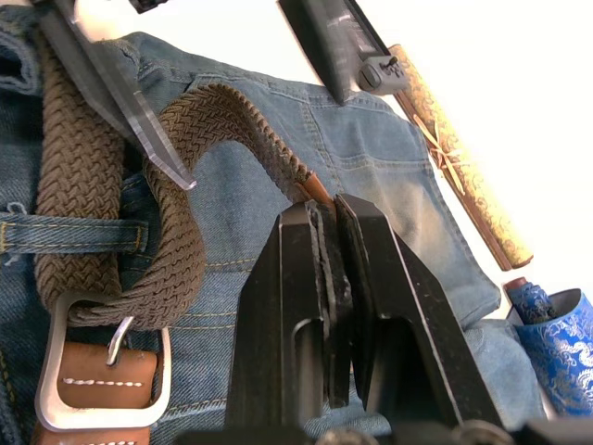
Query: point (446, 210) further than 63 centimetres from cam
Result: Nope.
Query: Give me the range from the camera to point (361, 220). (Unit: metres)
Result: Around 0.075 metres.
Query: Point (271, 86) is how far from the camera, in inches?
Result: Close to 11.8 inches.
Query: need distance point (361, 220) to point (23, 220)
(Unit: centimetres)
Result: That's roughly 10.8 centimetres.
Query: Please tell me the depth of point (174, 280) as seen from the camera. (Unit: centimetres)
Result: 12.6 centimetres, roughly.
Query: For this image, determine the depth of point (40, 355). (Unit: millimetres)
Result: About 115 millimetres.
